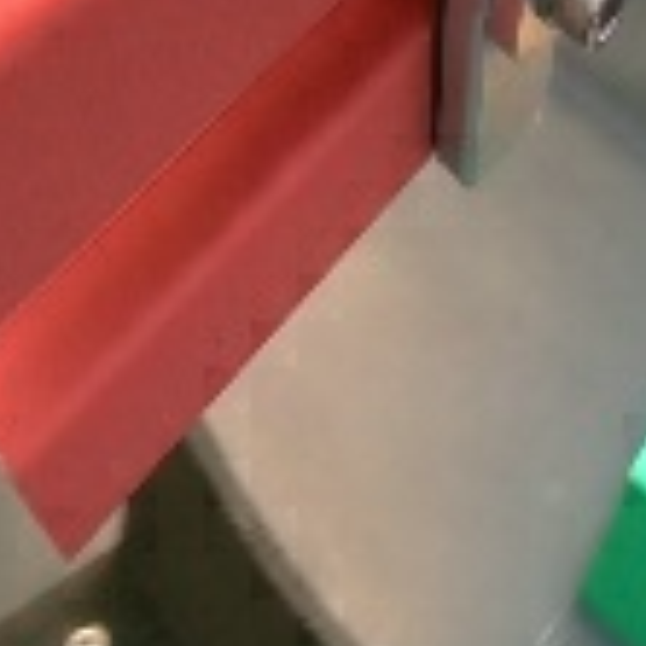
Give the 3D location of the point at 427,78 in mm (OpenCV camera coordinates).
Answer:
(17, -29, 141)

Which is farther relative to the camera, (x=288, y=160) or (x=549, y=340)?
(x=549, y=340)

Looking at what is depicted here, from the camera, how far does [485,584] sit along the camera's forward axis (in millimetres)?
322

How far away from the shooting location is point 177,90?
0.336 feet

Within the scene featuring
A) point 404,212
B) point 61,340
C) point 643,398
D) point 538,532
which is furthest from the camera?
point 404,212

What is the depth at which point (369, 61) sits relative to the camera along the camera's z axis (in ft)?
0.432

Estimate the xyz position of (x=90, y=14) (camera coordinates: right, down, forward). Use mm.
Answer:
(-23, -23, 89)

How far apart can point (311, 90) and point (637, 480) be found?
0.687ft

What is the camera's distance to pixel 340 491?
13.09 inches

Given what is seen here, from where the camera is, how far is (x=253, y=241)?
0.416 feet

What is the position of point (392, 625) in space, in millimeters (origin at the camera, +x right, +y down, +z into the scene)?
(23, 74, 303)

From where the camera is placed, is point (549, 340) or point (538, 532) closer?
point (538, 532)

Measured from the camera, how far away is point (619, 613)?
318 mm

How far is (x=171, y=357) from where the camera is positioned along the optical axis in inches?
4.89

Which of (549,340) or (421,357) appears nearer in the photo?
(421,357)

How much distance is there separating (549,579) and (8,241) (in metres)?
0.274

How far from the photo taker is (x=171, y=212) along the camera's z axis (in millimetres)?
123

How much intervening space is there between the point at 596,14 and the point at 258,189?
0.050 meters

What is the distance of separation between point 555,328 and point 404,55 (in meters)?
0.309

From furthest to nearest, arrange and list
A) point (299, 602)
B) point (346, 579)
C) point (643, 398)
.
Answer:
point (643, 398) > point (346, 579) > point (299, 602)

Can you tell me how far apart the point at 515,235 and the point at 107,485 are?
0.366 m

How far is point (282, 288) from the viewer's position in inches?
5.42

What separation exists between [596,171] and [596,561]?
26.1 centimetres
